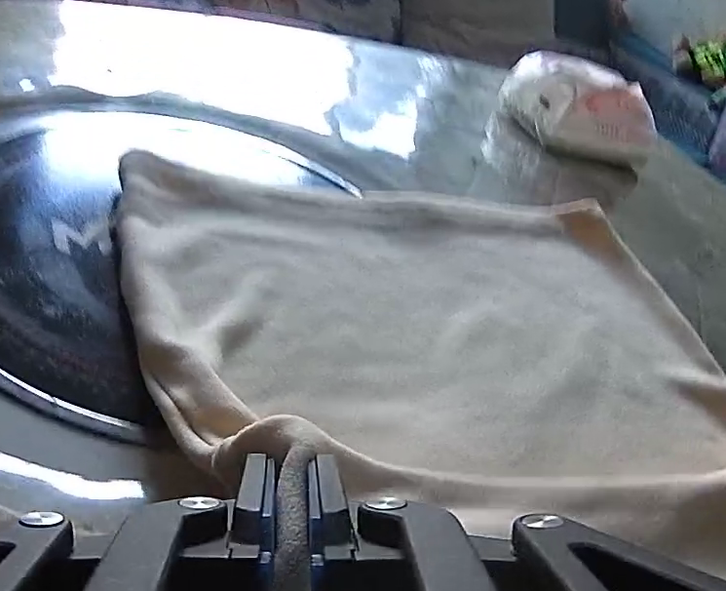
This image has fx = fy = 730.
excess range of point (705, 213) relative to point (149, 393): 362 millimeters
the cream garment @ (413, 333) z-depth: 294 millimeters
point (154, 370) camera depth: 223 millimeters
